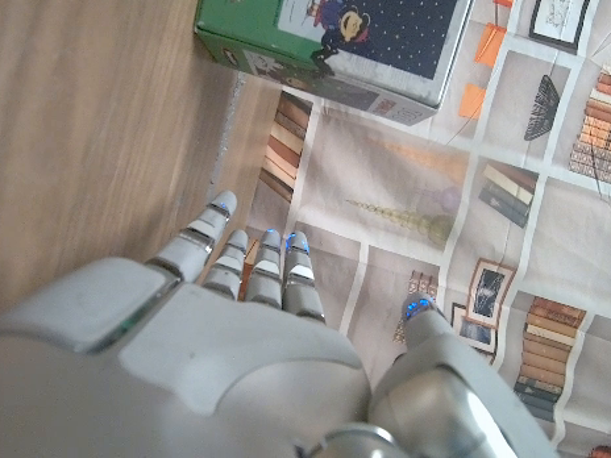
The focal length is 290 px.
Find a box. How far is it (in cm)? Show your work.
Location: (356, 42)
Endpoints: (212, 54), (456, 54)
Size in the image = 456 - 212 = 244 px
Physical size ≈ 15.4 cm
Distance from the camera = focal length × physical size / size in the image = 290 × 15.4 / 244 = 18.3 cm
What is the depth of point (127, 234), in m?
0.159
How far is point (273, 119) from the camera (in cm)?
51.6
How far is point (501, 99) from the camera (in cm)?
54.4
